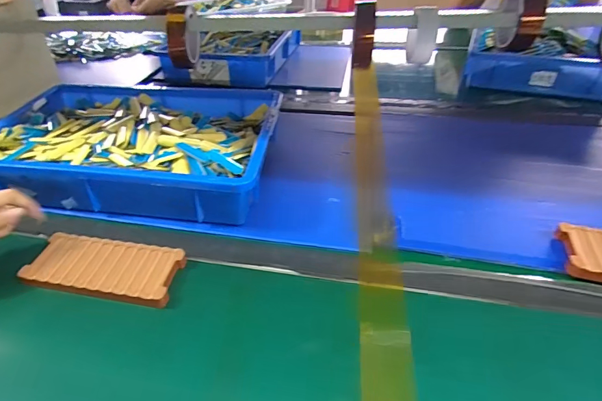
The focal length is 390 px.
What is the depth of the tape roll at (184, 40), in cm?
67.7
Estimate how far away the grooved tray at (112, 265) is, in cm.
44.6
